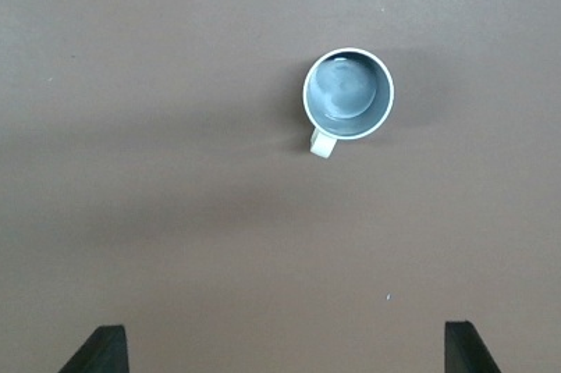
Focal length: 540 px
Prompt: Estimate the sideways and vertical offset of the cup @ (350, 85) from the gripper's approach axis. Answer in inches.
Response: Right 1.7 inches, then up 2.5 inches.

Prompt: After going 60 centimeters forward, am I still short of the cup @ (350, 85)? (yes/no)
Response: No.

